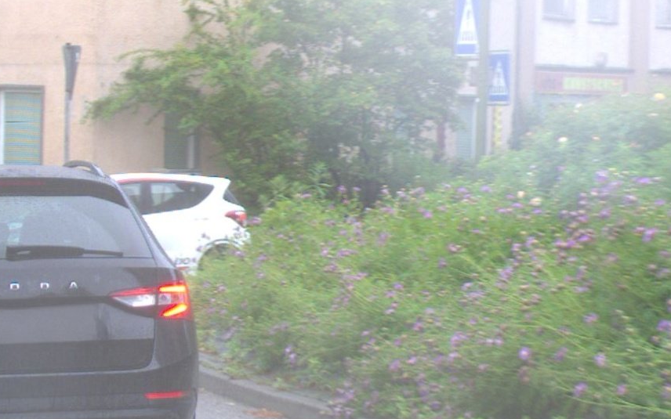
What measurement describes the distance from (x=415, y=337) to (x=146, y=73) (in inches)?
980

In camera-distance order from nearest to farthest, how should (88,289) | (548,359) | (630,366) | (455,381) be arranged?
(630,366)
(88,289)
(548,359)
(455,381)

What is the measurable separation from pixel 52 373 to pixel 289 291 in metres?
7.52

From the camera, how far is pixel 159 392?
10.9 m

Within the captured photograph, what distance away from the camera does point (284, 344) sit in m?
17.5

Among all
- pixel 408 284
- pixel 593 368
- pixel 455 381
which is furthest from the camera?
pixel 408 284

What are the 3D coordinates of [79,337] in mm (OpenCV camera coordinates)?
(-1025, 508, 10789)

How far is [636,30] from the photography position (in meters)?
52.7

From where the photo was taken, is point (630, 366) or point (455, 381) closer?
point (630, 366)

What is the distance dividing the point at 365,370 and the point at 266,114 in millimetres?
23473

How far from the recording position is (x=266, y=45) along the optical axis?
38.8m

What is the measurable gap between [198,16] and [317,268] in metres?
22.5

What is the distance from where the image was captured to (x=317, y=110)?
39975mm

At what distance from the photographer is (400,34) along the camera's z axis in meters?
39.8

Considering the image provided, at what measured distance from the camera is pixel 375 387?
46.9 ft

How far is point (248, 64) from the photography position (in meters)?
38.4

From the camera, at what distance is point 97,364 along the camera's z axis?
425 inches

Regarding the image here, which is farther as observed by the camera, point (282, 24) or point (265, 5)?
point (265, 5)

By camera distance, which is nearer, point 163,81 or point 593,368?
point 593,368

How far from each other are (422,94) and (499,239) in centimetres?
2378

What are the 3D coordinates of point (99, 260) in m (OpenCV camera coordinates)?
(-0.95, 0.20, 10.77)

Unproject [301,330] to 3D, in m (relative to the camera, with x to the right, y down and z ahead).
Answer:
(-0.22, 0.76, 17.03)

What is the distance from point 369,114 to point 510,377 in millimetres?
26762
